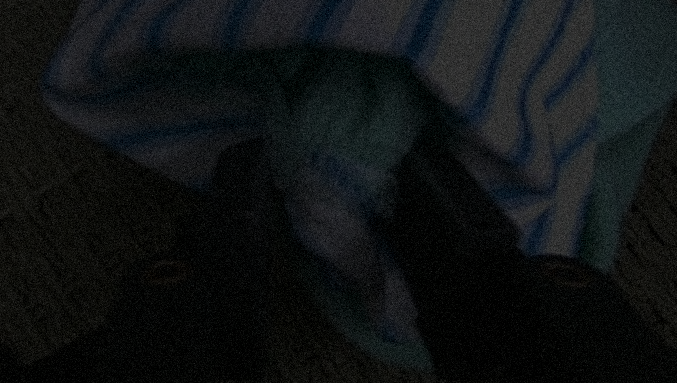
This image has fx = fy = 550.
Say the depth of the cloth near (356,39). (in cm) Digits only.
7.6
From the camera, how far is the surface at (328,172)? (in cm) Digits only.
9.0
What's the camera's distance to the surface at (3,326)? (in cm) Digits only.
13.0
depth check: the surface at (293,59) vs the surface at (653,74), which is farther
surface at (653,74)
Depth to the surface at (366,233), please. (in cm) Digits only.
9.3
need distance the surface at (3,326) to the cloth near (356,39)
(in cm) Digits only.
11.5
